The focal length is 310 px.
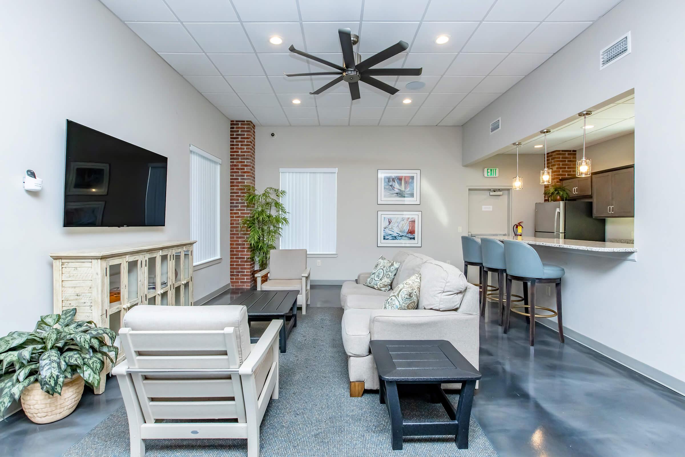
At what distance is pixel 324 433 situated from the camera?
186cm

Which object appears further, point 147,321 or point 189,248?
point 189,248

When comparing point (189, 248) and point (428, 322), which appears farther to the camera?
point (189, 248)

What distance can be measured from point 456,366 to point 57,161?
3.11 meters

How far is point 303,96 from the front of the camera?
4719 mm

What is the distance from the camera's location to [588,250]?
116 inches

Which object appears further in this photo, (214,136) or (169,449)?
(214,136)

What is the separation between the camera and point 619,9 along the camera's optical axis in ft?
8.93

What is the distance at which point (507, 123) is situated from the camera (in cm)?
458

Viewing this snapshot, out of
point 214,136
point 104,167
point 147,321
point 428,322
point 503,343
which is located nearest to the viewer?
point 147,321

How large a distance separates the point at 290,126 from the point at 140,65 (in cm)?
316

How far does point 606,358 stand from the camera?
2.90 m

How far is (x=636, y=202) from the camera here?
2.64 m

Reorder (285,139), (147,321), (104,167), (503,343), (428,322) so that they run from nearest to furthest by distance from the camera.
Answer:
1. (147,321)
2. (428,322)
3. (104,167)
4. (503,343)
5. (285,139)

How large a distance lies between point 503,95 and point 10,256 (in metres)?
5.71

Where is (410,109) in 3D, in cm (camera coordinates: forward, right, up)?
(525, 113, 200)

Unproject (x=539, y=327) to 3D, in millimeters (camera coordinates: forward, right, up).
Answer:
(3824, 2407, -1208)

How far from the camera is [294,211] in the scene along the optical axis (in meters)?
6.32

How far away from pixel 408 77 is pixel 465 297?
118 inches

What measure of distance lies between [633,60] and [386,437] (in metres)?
3.50

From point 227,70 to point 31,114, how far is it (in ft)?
7.57

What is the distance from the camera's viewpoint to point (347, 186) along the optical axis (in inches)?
247

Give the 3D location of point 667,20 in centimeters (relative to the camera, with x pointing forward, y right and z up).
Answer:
(233, 242, 155)
